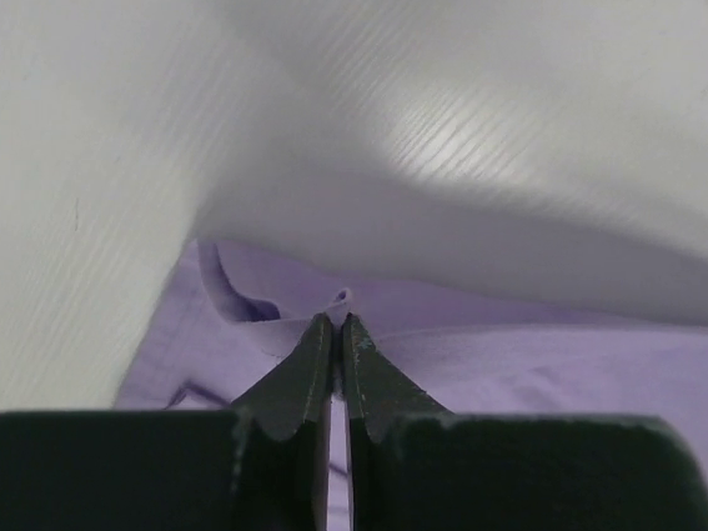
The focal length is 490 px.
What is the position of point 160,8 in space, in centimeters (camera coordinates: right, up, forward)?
(-7.2, 9.6, 18.0)

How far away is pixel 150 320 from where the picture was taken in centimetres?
25.3

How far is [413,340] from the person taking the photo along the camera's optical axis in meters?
0.236

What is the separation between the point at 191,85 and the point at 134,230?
0.246 feet

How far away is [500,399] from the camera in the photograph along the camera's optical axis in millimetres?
268

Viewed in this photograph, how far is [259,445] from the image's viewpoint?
0.125 feet

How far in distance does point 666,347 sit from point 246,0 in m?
0.251

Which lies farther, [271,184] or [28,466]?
[271,184]

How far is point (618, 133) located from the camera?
19.8 centimetres

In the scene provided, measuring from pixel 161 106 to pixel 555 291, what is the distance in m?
0.195

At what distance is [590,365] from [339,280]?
14.0cm

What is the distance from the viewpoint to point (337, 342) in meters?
0.126

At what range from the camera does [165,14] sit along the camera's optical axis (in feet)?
0.594

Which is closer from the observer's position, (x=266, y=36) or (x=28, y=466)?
(x=28, y=466)

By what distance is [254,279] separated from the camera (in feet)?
0.736

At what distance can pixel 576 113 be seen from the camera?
0.194 metres

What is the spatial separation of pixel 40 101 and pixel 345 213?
13.5 cm

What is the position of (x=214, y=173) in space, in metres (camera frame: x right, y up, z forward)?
(-0.061, 0.040, 0.211)

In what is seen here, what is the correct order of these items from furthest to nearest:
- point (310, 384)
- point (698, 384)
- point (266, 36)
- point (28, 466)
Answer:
1. point (698, 384)
2. point (266, 36)
3. point (310, 384)
4. point (28, 466)

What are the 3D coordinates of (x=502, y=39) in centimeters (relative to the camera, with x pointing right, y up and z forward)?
(5.5, 8.4, 18.2)

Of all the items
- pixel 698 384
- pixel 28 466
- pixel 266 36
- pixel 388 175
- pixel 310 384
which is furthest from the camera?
pixel 698 384

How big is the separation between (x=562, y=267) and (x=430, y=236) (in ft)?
0.212

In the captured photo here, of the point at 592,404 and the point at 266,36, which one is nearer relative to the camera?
the point at 266,36
